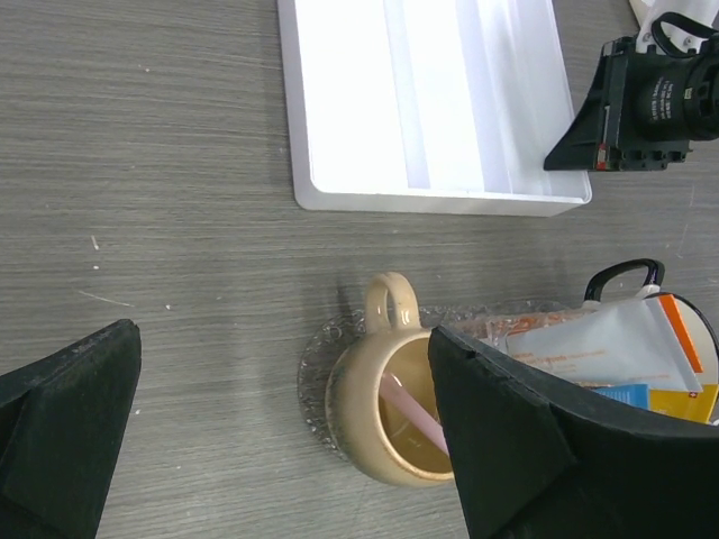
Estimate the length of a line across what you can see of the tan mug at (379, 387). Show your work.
Physical span ≈ 12.0 cm
Opposite edges: (365, 299), (396, 484)
Span in the image = sqrt((396 - 365)^2 + (484 - 299)^2) = 188 px
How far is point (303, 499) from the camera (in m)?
0.340
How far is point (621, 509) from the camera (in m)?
0.063
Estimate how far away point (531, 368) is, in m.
0.100
